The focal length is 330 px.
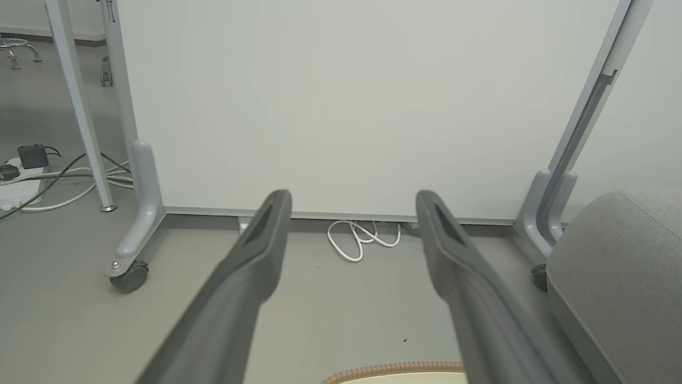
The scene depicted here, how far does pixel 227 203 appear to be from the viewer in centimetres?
80.4

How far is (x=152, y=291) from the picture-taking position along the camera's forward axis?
2.253 ft

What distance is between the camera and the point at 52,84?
168.2 cm

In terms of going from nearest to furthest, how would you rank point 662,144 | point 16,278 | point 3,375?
point 3,375, point 16,278, point 662,144

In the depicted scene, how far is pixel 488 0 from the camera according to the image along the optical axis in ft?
1.934

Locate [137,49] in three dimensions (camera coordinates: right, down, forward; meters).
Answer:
(-0.375, -0.264, 0.611)

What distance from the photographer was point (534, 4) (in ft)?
1.955

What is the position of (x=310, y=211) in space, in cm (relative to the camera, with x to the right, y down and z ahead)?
(-7.3, 4.7, 82.8)

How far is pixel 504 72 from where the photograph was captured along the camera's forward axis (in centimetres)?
66.5

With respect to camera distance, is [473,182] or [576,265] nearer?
[576,265]

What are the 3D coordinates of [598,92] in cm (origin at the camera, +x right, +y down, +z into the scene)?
(59.3, -22.9, 69.8)

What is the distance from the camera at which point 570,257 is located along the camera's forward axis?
592mm

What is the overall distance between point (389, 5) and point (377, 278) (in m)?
0.576

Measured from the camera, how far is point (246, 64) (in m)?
0.636

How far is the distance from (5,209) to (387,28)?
1.028 m

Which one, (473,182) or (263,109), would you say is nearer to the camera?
(263,109)

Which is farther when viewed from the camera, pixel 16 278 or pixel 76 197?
pixel 76 197

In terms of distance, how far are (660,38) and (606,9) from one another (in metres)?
0.158

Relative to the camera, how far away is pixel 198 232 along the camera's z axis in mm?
850

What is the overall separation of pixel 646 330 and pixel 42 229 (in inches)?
47.39

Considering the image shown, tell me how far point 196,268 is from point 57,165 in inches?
26.74

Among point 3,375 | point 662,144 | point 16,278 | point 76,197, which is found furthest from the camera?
point 76,197

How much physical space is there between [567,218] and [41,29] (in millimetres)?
3281
